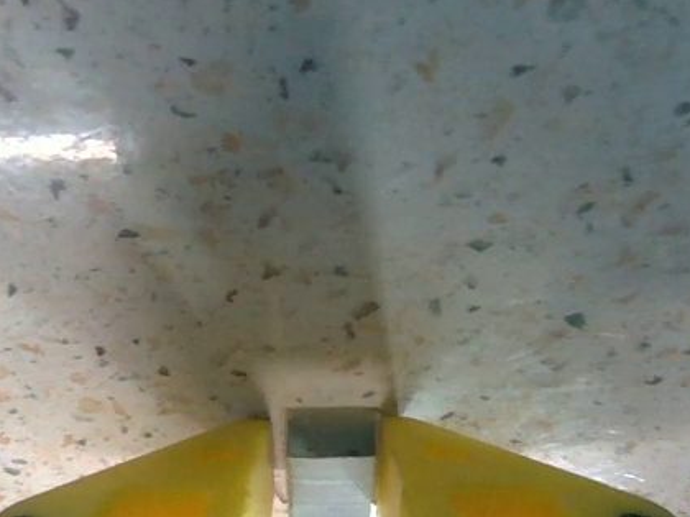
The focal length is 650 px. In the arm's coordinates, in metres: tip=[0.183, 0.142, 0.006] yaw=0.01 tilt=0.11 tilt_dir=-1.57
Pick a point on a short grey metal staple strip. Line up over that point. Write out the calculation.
Short grey metal staple strip: at (332, 489)
Where the gripper would land: (324, 448)
Error right in the picture ~ 0.001 m
Error up in the picture ~ -0.001 m
Picture right, in the arm's axes = (cos(yaw), sin(yaw)) = (cos(0.01), sin(0.01)) = (1.000, 0.010)
Picture up, in the arm's axes = (-sin(yaw), cos(yaw)) = (-0.010, 1.000)
Move = error right * picture right + error up * picture up = 0.001 * (1.000, 0.010) + (-0.001) * (-0.010, 1.000) = (0.001, -0.001) m
Goal = tip + move = (0.183, 0.142) + (0.001, -0.001) = (0.184, 0.141) m
Length of the move = sqrt(0.001**2 + (-0.001)**2) = 0.001 m
Lined up before moving (within 0.02 m)? 0.001 < 0.02, so yes
